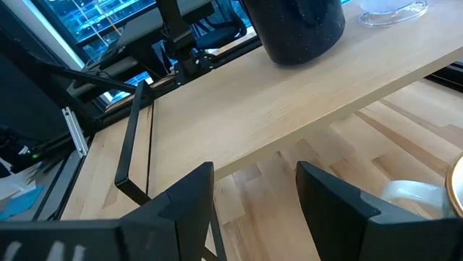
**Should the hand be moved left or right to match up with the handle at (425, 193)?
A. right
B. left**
A.

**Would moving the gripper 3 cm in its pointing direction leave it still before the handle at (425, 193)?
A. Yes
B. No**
A.

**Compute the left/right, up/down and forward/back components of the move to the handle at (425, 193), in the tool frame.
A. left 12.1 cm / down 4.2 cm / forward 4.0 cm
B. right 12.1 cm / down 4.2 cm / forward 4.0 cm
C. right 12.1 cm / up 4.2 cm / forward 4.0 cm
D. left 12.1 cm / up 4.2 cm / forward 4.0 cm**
B.

